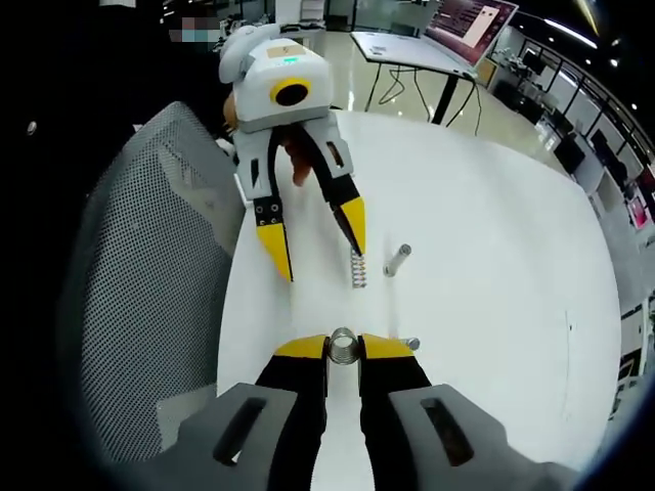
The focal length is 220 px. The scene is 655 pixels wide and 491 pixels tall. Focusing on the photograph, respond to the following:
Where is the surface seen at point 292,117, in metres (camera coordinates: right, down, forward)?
(-0.034, -0.098, 0.148)

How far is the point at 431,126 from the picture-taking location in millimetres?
409

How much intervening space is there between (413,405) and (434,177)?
1.158 feet

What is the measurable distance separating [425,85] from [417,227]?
3.065 meters

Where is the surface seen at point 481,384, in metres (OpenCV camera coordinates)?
(0.182, 0.178, 0.180)

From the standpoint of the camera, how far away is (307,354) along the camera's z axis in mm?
87

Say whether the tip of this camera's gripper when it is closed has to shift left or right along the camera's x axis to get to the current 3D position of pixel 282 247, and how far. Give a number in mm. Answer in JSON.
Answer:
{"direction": "left", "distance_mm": 45}

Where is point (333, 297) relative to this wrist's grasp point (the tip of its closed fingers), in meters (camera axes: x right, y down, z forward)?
(-0.006, -0.002, 0.105)

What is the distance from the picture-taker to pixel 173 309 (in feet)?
0.580

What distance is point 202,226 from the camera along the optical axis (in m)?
0.226

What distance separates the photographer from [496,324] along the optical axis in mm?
216

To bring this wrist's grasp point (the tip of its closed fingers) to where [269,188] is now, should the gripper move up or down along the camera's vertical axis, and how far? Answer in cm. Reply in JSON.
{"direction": "up", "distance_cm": 10.3}

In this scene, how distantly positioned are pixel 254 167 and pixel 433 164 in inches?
12.43

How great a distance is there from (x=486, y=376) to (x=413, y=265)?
0.607 ft

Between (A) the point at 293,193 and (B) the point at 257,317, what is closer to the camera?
(B) the point at 257,317

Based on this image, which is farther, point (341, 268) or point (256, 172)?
point (341, 268)

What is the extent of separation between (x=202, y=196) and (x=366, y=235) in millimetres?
211

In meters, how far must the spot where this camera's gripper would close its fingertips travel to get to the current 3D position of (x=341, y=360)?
0.019

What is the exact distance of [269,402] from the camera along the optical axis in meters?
0.049

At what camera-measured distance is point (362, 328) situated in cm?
21.6

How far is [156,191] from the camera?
0.161 meters

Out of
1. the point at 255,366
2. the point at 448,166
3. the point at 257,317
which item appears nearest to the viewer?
the point at 255,366

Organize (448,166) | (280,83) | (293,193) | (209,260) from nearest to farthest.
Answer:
(280,83) → (209,260) → (293,193) → (448,166)

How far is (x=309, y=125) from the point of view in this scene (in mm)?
164

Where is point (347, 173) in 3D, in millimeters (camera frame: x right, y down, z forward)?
(10, -58, 176)

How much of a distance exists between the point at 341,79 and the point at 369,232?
8.770ft
